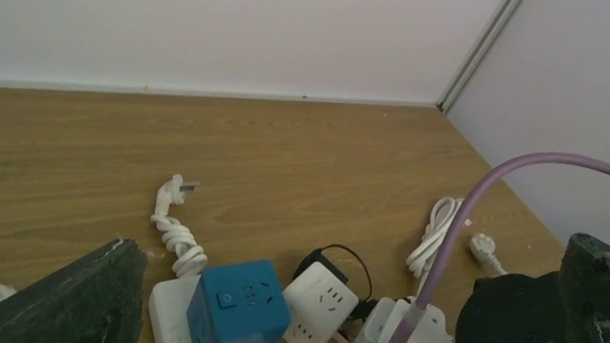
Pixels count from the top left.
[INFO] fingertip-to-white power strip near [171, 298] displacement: 0.151 m left, 0.236 m down, 0.194 m forward
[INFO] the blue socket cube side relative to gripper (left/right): Left
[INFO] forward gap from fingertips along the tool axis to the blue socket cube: 0.156 m
